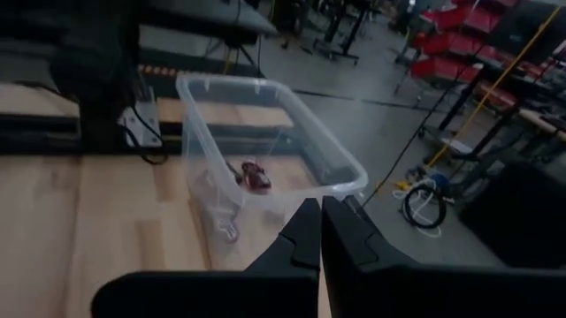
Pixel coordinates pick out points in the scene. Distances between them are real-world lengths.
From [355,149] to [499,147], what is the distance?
112.3cm

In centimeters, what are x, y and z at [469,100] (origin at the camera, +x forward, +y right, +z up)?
(329.0, 211.2, 69.8)

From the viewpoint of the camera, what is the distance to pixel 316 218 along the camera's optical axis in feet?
0.28

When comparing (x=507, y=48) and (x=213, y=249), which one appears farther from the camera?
(x=507, y=48)

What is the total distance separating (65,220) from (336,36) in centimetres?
483.0

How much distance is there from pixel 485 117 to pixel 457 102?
1001 mm

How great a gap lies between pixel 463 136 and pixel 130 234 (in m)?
3.60

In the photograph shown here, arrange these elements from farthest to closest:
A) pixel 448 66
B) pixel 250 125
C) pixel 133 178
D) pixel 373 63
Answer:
pixel 373 63 → pixel 448 66 → pixel 250 125 → pixel 133 178

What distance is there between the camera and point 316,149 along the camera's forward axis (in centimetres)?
43.5

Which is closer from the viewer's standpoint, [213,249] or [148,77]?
[213,249]

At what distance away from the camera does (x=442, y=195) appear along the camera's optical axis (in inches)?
79.49

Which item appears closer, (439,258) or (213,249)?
(213,249)

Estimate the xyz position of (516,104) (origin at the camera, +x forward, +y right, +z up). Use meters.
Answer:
(2.446, 1.976, 0.482)

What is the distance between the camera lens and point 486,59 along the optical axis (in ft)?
9.05

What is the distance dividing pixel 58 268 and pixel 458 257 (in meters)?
2.14

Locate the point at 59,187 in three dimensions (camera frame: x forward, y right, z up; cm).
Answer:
(37.0, -29.4, -3.5)

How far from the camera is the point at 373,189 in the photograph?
2133mm

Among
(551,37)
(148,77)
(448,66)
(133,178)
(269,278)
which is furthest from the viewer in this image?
(448,66)

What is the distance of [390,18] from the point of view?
5235 millimetres

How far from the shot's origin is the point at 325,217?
0.284ft

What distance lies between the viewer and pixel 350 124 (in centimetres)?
289.5

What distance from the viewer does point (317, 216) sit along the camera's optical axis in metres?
0.09

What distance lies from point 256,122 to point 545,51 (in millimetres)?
2681
